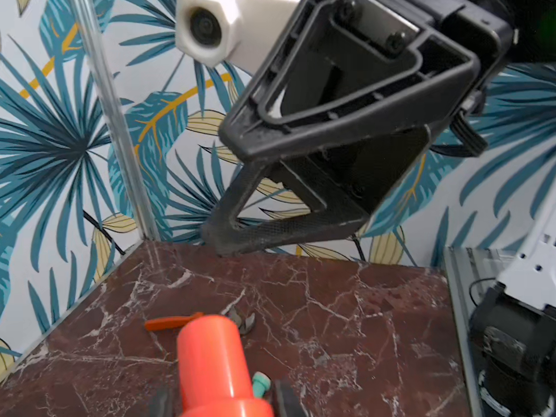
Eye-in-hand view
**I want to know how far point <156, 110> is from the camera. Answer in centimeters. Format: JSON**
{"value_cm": 80.8}

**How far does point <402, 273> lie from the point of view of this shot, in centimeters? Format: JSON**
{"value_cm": 72.8}

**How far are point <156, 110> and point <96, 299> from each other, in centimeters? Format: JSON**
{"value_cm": 43.3}

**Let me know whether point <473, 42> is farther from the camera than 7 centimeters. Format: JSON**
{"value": true}

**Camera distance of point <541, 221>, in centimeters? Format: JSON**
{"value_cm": 42.3}

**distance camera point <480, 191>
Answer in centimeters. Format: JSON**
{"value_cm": 72.2}

